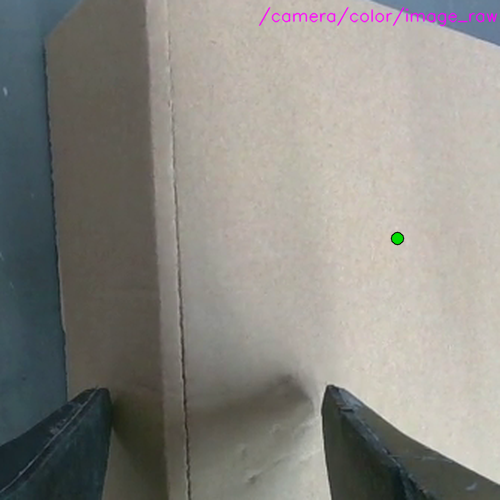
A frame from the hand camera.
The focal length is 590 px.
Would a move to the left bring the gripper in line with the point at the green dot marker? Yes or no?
no

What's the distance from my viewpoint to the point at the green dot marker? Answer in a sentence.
I'd say 6.8 inches.

